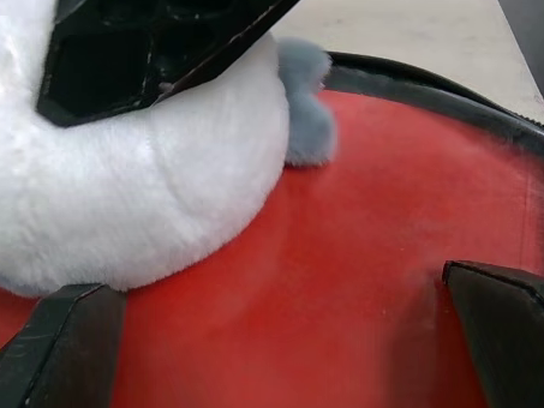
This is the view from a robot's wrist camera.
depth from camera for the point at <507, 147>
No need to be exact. The camera is 13 cm from the point at <507, 147>.
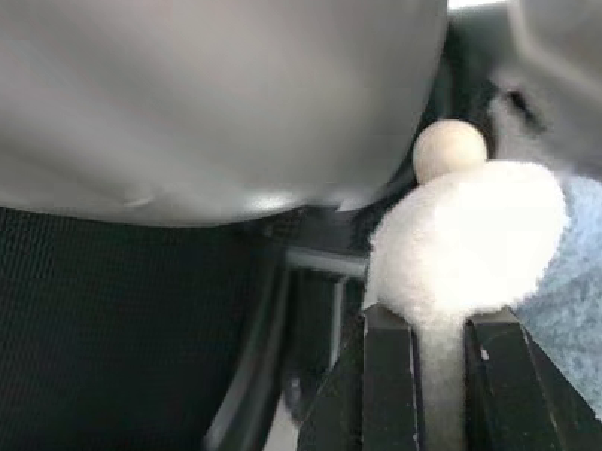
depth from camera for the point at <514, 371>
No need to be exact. The camera is 7 cm from the point at <514, 371>.
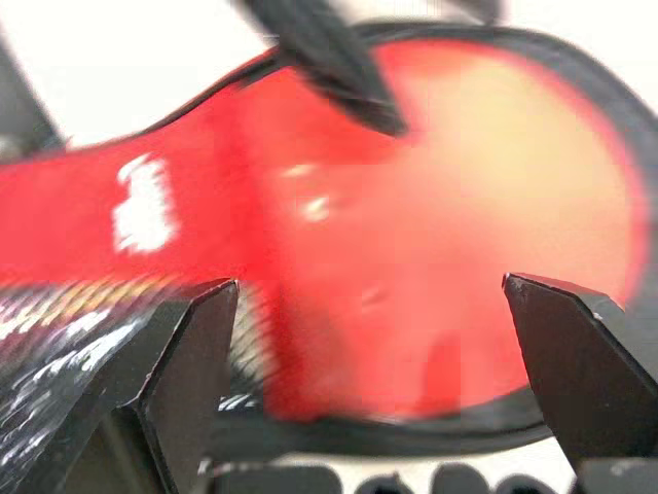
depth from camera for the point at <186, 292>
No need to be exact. The camera is 9 cm from the point at <186, 292>.
